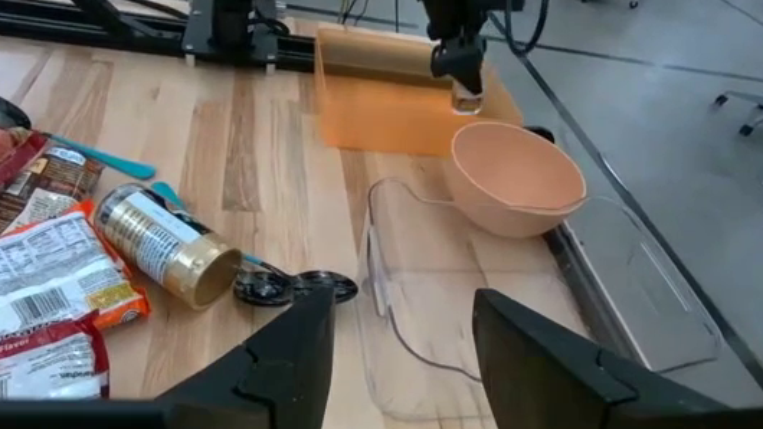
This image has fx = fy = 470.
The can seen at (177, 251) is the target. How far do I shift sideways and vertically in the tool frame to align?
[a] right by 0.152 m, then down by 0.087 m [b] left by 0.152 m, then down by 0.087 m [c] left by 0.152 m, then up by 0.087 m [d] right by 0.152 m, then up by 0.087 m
[b]
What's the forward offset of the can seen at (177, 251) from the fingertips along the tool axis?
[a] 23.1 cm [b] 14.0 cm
[a]
